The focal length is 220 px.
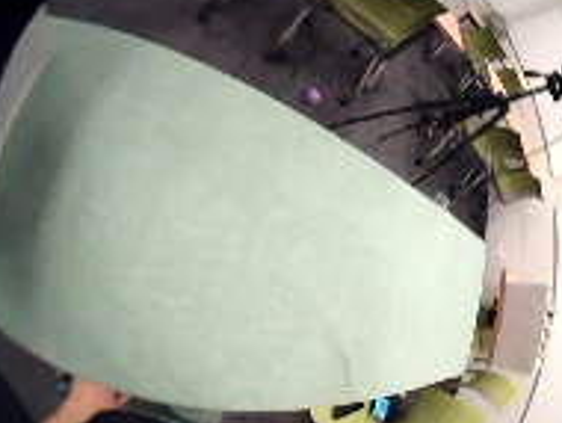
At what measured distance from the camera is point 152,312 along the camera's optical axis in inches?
9.57

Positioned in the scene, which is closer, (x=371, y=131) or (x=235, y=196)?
(x=235, y=196)

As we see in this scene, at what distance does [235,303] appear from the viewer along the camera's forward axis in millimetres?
282

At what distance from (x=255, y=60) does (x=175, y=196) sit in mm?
1404

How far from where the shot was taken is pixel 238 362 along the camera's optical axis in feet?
0.865

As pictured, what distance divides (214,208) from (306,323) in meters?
0.215

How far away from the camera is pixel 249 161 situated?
1.063 ft

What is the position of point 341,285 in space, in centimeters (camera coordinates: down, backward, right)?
(12.1, -34.4, 9.8)

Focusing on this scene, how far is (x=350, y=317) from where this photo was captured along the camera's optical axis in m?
0.340

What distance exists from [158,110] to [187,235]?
179 mm

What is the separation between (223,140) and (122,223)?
170 millimetres

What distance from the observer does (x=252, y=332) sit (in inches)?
11.07

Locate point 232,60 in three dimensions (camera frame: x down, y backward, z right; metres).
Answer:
(-0.930, -1.254, -0.328)

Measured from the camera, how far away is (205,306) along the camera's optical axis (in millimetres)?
268

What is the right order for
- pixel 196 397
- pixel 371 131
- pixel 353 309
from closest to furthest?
1. pixel 196 397
2. pixel 353 309
3. pixel 371 131

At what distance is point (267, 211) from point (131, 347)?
0.259m

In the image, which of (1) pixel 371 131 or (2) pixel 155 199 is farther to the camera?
(1) pixel 371 131

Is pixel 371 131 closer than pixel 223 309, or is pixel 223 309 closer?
pixel 223 309

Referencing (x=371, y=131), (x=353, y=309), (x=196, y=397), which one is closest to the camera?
(x=196, y=397)

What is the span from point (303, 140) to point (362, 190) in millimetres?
139

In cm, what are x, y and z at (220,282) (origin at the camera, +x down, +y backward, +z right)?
(9.0, -28.1, -8.1)

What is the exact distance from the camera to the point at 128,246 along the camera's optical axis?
0.817 feet

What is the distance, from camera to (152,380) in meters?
0.220
